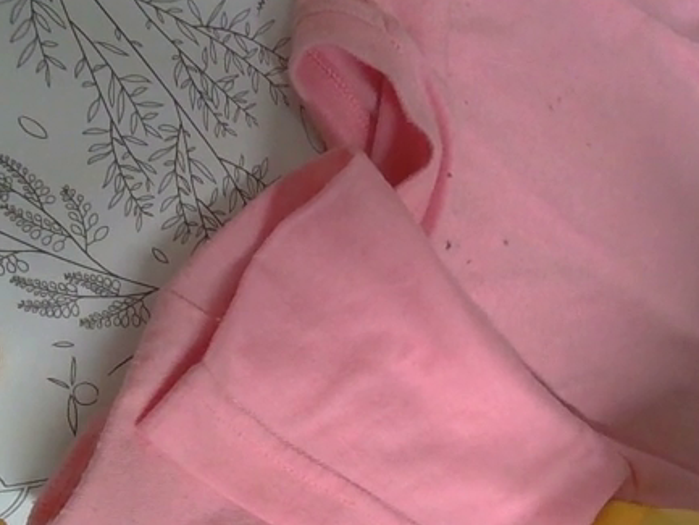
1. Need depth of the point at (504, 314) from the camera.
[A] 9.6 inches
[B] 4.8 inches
A
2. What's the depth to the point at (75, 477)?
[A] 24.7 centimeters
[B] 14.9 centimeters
B
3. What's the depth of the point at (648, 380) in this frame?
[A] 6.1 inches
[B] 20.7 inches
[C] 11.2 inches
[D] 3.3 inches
C
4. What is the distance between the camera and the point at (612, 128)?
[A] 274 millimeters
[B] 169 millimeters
A
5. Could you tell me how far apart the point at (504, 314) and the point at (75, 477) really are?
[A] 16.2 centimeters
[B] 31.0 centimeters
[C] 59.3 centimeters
A
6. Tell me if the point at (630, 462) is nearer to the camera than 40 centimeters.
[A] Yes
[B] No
A
